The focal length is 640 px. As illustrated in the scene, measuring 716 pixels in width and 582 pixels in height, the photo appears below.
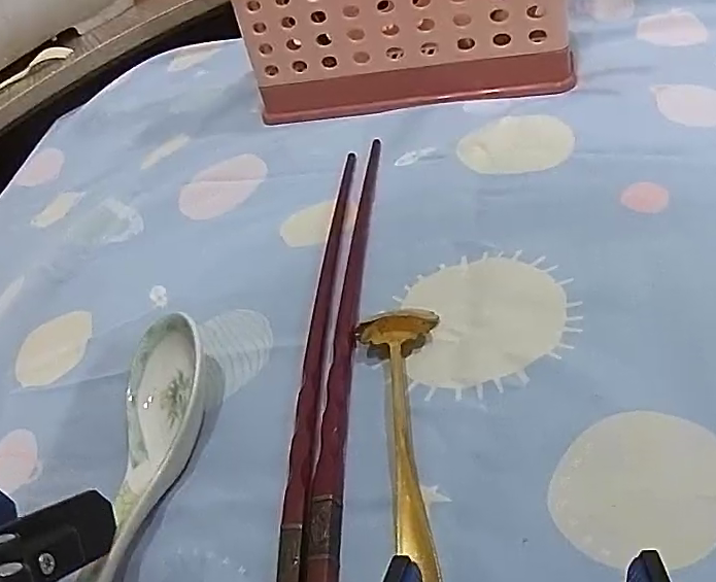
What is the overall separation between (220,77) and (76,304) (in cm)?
22.7

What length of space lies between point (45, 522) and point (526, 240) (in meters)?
0.189

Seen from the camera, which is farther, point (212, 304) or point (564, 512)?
point (212, 304)

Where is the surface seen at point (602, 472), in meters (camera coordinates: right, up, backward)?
(0.065, -0.048, -0.158)

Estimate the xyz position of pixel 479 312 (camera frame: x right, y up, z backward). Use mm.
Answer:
(42, -7, -217)

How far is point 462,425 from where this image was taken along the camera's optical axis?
0.605ft

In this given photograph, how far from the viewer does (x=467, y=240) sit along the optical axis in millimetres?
247

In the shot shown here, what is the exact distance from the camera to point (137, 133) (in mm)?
437

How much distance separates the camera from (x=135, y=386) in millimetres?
228

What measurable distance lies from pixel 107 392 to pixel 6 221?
256mm

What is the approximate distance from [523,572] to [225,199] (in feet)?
0.811

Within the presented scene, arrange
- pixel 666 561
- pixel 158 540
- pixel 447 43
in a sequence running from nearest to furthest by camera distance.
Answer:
1. pixel 666 561
2. pixel 158 540
3. pixel 447 43

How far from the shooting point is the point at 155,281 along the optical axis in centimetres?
29.5

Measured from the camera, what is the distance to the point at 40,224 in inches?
15.58

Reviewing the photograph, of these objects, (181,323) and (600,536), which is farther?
(181,323)

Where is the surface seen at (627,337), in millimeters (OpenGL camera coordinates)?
(85, -13, -190)

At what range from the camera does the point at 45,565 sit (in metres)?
0.137

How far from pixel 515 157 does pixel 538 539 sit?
18.1 centimetres

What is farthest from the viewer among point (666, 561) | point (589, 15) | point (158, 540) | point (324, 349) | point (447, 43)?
point (589, 15)

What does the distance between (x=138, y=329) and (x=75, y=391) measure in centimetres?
3.9

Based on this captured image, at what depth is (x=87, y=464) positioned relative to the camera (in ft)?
0.732

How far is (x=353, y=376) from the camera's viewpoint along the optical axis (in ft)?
0.692

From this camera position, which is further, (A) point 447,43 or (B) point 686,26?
(B) point 686,26
